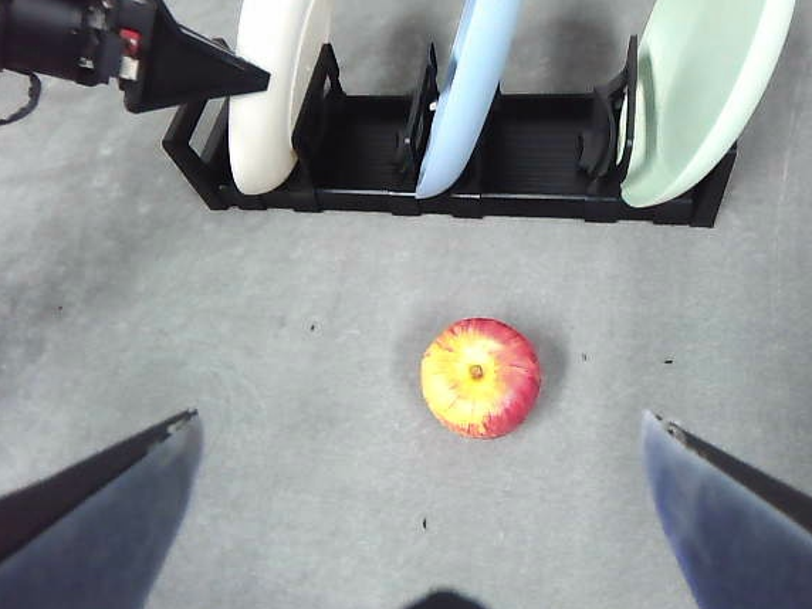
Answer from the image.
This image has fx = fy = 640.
Where does the red-and-yellow apple lie, in inches, relative to the point between the gripper's closed fingertips? Use camera axes x right, y down, z forward.

(1.0, 0.6, 9.3)

